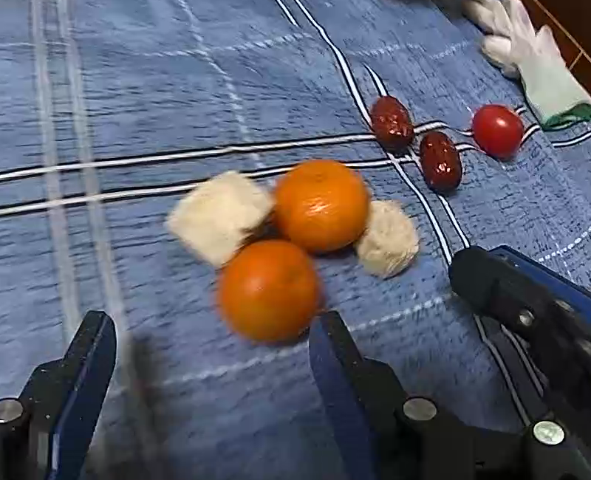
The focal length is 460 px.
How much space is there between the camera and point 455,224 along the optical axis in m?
0.21

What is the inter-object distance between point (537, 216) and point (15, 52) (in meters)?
0.29

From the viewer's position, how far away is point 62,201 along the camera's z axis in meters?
0.15

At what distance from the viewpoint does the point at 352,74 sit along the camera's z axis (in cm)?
23.7

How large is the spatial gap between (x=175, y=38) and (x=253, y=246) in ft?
0.45

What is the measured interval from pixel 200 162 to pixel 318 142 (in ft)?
0.19

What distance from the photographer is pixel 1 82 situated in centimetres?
16.4

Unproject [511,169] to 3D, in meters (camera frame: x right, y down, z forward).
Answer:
(0.134, -0.040, 0.254)

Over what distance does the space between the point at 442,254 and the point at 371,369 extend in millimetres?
115

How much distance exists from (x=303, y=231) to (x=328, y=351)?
5.9 centimetres

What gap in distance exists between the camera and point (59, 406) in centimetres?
7.5

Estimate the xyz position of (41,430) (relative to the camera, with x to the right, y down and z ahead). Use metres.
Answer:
(-0.045, 0.036, 0.069)

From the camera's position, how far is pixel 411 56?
10.73 inches

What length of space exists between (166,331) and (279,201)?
0.193 feet

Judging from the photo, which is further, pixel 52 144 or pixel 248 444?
pixel 52 144

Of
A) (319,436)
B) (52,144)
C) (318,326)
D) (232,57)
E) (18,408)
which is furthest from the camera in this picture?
(232,57)

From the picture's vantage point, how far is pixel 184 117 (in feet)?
0.61

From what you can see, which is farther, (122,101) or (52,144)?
(122,101)

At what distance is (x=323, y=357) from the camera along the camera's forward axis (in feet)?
0.36

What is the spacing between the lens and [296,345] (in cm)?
15.3

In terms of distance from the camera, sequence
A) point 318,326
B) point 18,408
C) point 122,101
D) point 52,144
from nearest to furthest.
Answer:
point 18,408 → point 318,326 → point 52,144 → point 122,101

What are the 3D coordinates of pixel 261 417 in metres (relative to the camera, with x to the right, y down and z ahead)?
(-0.009, 0.056, 0.136)

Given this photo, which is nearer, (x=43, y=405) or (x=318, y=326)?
(x=43, y=405)
